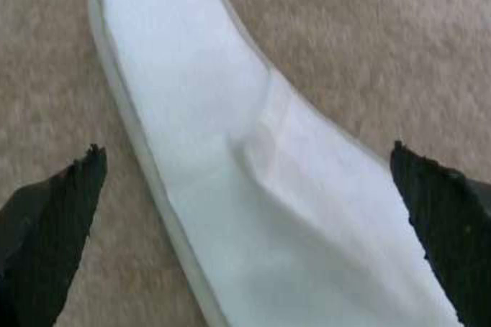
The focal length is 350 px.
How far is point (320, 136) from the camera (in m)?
0.174
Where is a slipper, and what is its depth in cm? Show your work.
Location: (250, 204)
Opposite edges: (181, 263), (365, 148)
Size in pixels = √((365 - 181)² + (263 - 148)²) = 217 px
True size ≈ 10.4 cm
Depth = focal length × true size / size in pixels = 350 × 10.4 / 217 = 16.8 cm
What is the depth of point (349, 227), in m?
0.150
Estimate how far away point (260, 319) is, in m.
0.145
